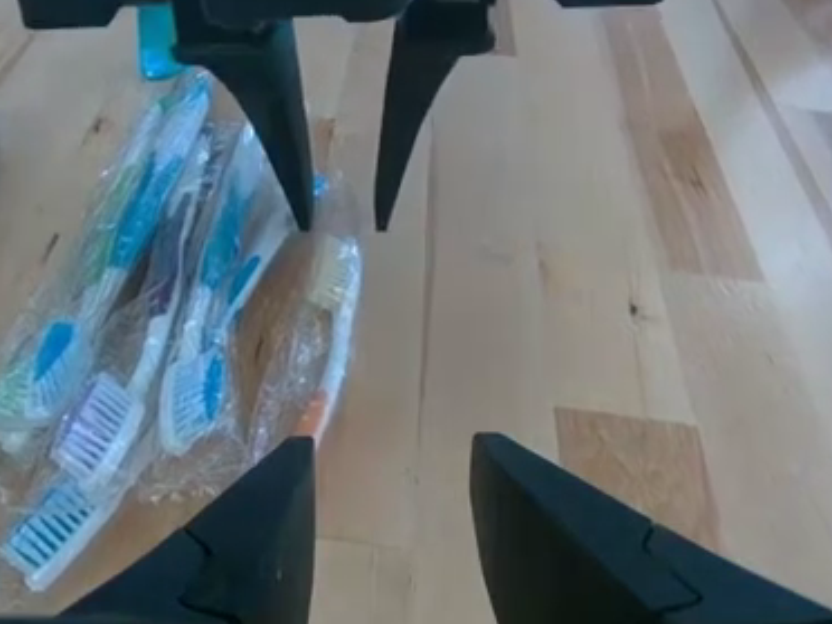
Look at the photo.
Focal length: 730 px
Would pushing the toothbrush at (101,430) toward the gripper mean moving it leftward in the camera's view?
no
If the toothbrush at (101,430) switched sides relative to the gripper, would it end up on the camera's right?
yes
